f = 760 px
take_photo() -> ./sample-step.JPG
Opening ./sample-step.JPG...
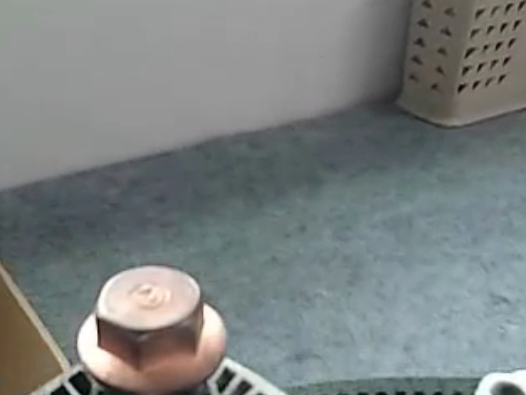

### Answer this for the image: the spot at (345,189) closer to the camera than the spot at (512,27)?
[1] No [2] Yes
[2] Yes

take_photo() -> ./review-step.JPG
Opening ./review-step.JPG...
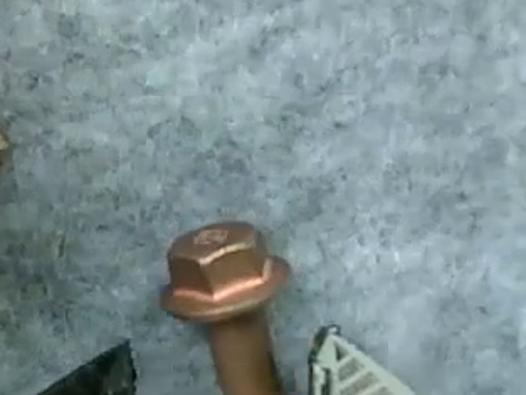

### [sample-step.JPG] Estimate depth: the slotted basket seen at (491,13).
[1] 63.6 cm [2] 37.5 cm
[1] 63.6 cm

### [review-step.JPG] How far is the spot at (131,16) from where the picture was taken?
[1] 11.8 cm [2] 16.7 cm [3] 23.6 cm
[1] 11.8 cm

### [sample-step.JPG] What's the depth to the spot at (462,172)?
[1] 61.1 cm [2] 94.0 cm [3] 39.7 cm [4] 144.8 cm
[1] 61.1 cm

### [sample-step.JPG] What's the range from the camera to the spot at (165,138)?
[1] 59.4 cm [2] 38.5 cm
[1] 59.4 cm

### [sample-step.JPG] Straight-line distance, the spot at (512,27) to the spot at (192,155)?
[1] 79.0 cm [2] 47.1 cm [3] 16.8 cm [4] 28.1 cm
[4] 28.1 cm

